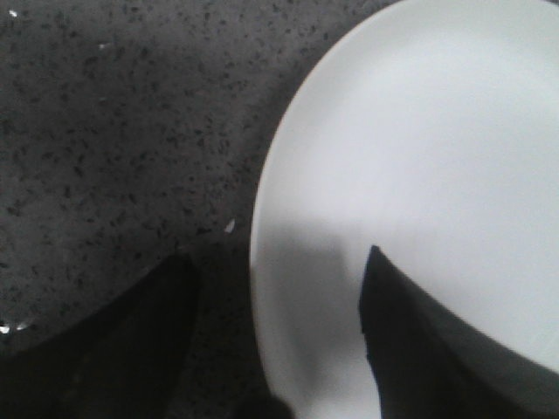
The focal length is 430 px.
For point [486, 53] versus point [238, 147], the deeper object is point [486, 53].
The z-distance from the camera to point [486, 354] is 7 centimeters.
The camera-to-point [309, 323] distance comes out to 14 centimeters.
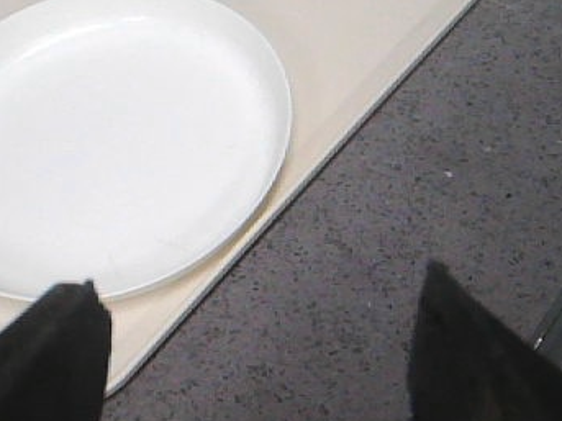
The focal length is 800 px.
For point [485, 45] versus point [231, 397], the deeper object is point [485, 45].
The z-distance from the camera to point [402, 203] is 36 centimeters.
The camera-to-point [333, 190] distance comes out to 37 centimeters.
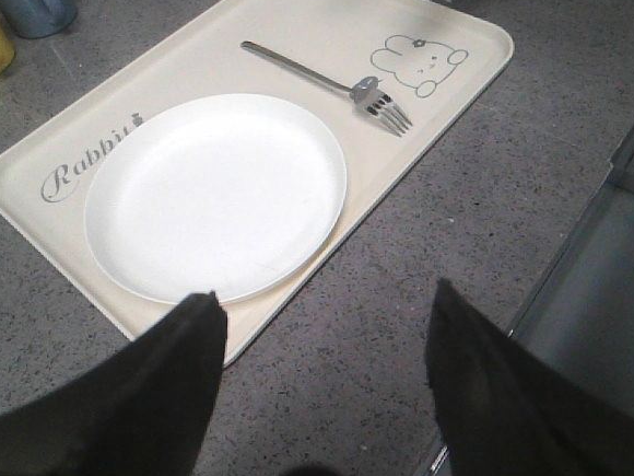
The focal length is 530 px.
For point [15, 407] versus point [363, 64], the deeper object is point [363, 64].
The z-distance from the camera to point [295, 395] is 31 centimeters.
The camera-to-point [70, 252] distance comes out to 38 centimeters.
